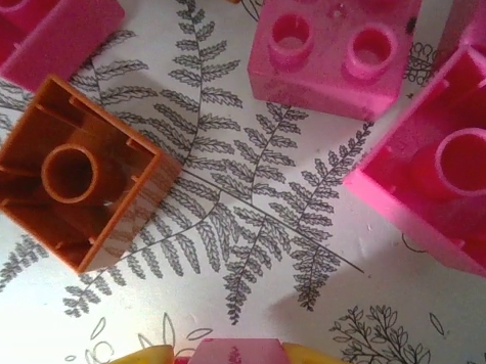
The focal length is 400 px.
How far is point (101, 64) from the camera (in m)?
0.109
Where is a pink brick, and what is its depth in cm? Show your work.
Position in the image: (334, 34)
Opposite edges: (259, 18), (409, 48)
Size in pixels = √((409 - 259)² + (48 - 18)²) = 153 px
Physical size ≈ 3.1 cm
Distance = focal length · physical size / size in pixels = 400 · 3.1 / 153 = 8.1 cm
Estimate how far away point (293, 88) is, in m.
0.088
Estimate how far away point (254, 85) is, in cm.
9.3
